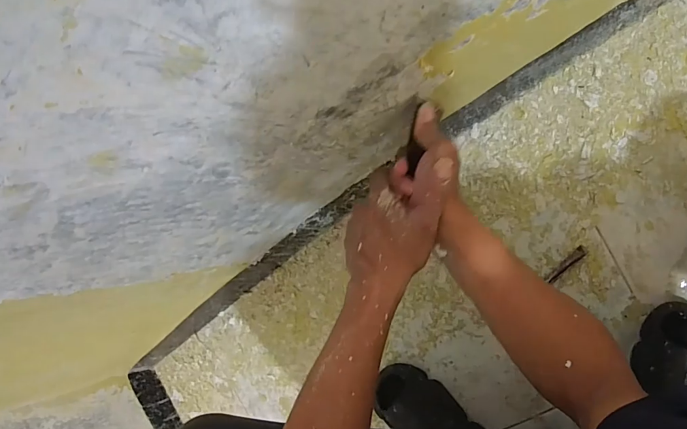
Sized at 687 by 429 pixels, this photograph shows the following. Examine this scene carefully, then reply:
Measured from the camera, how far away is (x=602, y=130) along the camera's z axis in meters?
0.48

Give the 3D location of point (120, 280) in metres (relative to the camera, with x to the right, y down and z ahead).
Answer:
(-0.267, 0.073, 0.441)

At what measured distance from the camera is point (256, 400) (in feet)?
2.72

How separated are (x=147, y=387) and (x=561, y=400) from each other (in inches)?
40.26

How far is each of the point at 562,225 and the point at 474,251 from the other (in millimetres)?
228

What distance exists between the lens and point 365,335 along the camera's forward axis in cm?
35.0

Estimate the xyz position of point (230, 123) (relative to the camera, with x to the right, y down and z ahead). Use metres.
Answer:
(-0.083, -0.067, 0.292)

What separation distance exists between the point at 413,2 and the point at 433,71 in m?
0.11

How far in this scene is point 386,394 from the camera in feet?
2.06

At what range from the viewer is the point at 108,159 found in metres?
0.25

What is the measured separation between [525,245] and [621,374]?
280 mm

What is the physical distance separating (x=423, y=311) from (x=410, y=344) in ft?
0.20

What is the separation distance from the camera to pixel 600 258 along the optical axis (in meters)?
0.49

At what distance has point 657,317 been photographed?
1.420 feet

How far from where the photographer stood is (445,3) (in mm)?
273

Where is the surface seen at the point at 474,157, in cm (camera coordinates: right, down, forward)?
(18.5, -8.4, 57.5)

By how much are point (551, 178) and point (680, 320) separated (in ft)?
0.89

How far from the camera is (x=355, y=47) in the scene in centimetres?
28.0
